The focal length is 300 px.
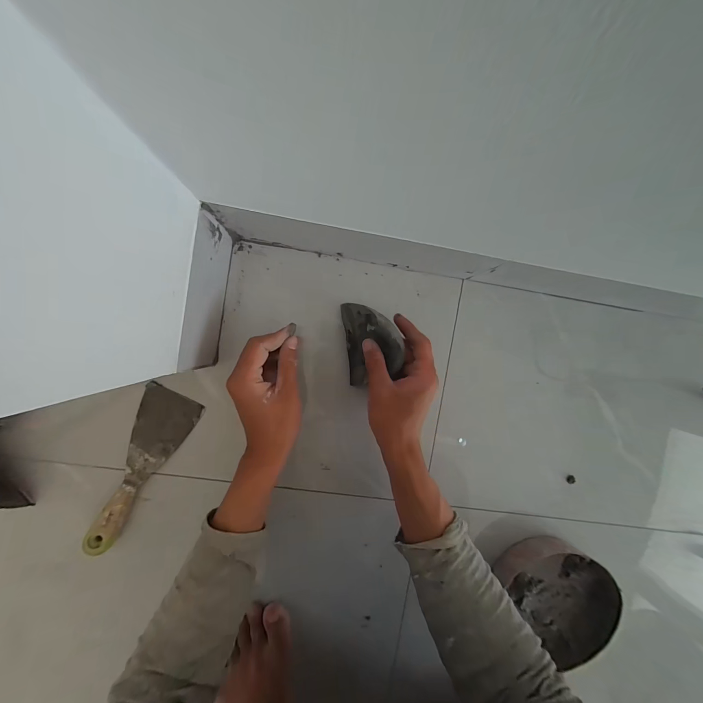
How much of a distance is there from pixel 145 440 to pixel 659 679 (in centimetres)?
127.2

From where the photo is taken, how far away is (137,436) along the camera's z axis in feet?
1.166

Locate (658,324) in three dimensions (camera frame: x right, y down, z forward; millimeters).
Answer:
(526, -46, 506)

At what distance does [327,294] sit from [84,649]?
56.5 centimetres

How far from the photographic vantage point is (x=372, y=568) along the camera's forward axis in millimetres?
404

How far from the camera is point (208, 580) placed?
265 millimetres

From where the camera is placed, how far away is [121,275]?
0.248 m

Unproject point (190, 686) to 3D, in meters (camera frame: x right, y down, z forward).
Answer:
(-0.133, 0.276, 0.243)

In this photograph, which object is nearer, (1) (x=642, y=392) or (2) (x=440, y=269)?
(2) (x=440, y=269)

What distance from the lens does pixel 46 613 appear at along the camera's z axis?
37.7 cm

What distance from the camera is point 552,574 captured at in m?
0.423

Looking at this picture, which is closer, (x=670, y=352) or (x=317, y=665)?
(x=317, y=665)

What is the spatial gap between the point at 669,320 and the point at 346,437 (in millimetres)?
556

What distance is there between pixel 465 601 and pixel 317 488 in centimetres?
19.4

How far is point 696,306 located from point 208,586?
70.3 cm

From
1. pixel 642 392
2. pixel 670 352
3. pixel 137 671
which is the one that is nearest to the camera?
pixel 137 671

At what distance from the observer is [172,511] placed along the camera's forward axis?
44.8 cm

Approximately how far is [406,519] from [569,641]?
352mm

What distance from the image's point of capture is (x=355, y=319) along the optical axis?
1.153 ft

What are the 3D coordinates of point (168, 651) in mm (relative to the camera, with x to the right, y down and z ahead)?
(-151, 248, 244)

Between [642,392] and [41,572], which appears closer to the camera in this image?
[41,572]

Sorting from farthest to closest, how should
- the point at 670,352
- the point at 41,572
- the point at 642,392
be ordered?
the point at 642,392 → the point at 670,352 → the point at 41,572

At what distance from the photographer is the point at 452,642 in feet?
0.888
